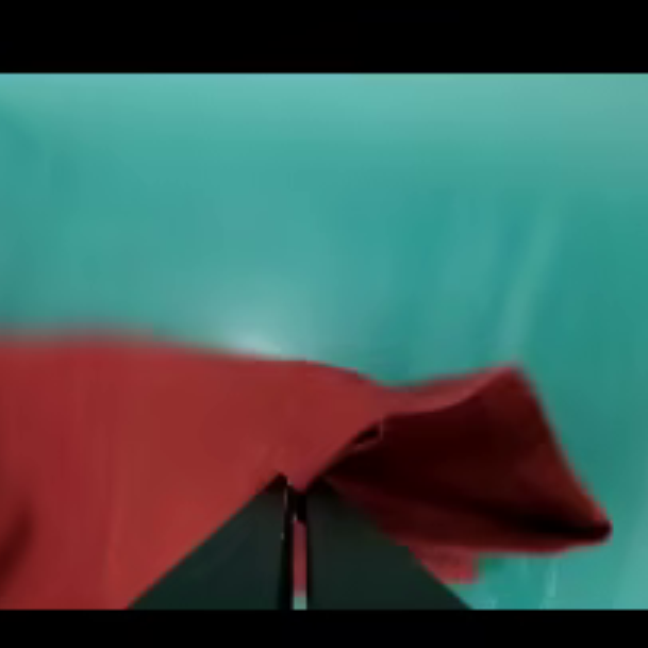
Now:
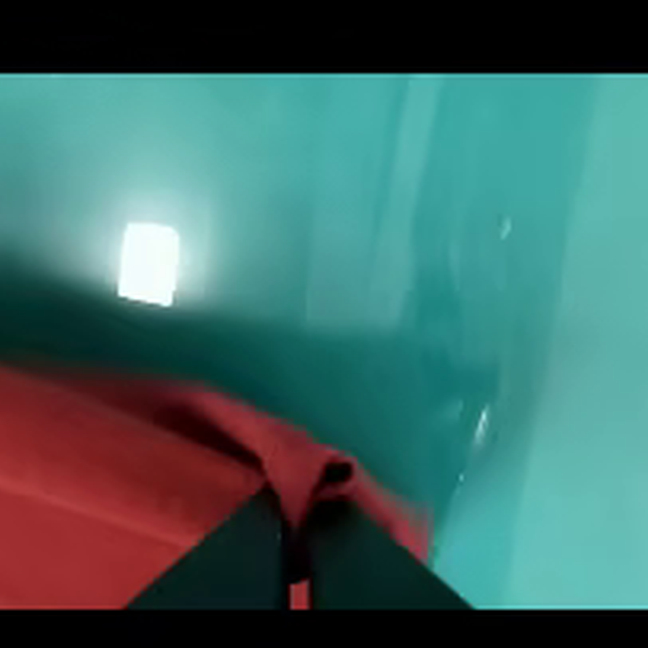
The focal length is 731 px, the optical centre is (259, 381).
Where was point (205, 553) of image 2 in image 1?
on the gripper
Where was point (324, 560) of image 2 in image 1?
on the gripper
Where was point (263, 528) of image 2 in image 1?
on the gripper
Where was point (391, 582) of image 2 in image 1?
on the gripper
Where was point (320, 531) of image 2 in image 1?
on the gripper
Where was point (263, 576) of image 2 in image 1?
on the gripper
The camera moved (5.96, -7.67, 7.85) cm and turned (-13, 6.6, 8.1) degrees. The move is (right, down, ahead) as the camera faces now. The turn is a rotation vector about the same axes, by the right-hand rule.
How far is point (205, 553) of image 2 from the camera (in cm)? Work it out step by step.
Match in image 1: it moves with the camera, so can't triangulate
Estimated depth ≈ 12.3 cm
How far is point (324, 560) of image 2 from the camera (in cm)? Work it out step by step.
Match in image 1: it moves with the camera, so can't triangulate
Estimated depth ≈ 12.1 cm
